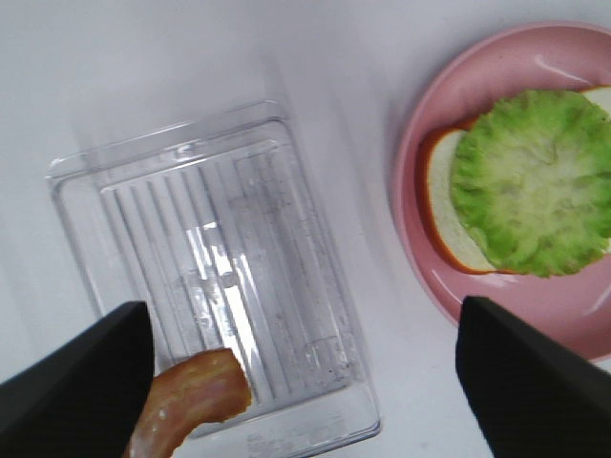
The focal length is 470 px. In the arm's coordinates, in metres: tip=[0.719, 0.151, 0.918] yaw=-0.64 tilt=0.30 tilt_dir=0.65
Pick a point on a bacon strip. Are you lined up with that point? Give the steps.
Bacon strip: pixel (204, 388)
Going straight down, the gripper lands at: (272, 235)
Gap right in the image: about -0.042 m
Gap up in the image: about -0.098 m
Image right, in the arm's axes = (cos(yaw), sin(yaw)) = (cos(-0.64), sin(-0.64)) = (0.802, -0.597)
Image up, in the arm's axes = (-sin(yaw), cos(yaw)) = (0.597, 0.802)
Move = gap right * image right + gap up * image up = -0.042 * (0.802, -0.597) + (-0.098) * (0.597, 0.802) = (-0.092, -0.054) m
Target = tip + move = (0.719, 0.151) + (-0.092, -0.054) = (0.627, 0.097) m
Length of the move = sqrt((-0.092)^2 + (-0.054)^2) = 0.107 m
Lined up (within 0.02 m)? 0.107 >= 0.02, so no
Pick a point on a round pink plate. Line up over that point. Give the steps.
Round pink plate: pixel (548, 54)
Going straight down, the gripper lands at: (272, 235)
Gap right in the image: about 0.173 m
Gap up in the image: about 0.120 m
Image right, in the arm's axes = (cos(yaw), sin(yaw)) = (cos(-0.64), sin(-0.64)) = (0.802, -0.597)
Image up, in the arm's axes = (-sin(yaw), cos(yaw)) = (0.597, 0.802)
Move = gap right * image right + gap up * image up = 0.173 * (0.802, -0.597) + 0.120 * (0.597, 0.802) = (0.210, -0.007) m
Target = tip + move = (0.719, 0.151) + (0.210, -0.007) = (0.929, 0.144) m
Length of the move = sqrt(0.210^2 + (-0.007)^2) = 0.210 m
Already lined up (within 0.02 m)? 0.210 >= 0.02, so no
